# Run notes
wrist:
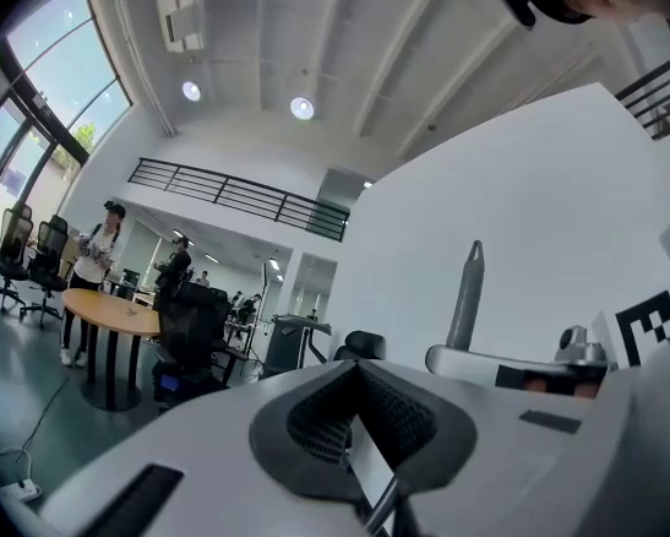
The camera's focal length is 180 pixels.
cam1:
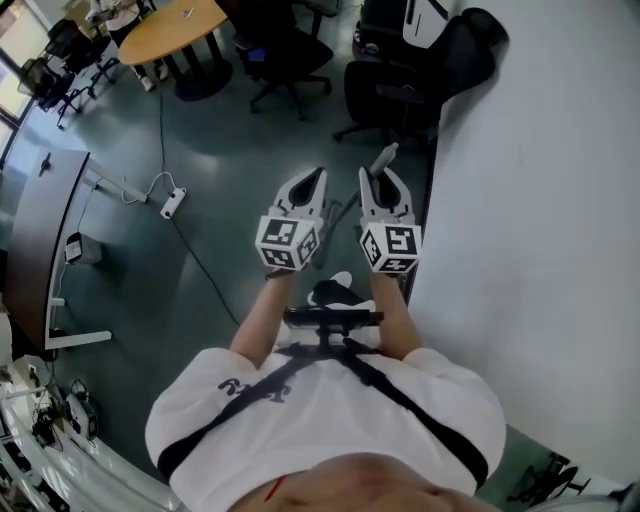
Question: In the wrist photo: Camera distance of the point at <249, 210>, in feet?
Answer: Approx. 13.5 ft

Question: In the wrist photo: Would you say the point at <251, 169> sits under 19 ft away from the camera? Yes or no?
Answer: Yes

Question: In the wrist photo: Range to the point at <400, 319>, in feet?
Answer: Approx. 3.6 ft

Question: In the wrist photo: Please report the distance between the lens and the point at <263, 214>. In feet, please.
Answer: Approx. 13.7 ft

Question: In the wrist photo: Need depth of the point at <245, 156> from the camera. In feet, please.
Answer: Approx. 14.3 ft

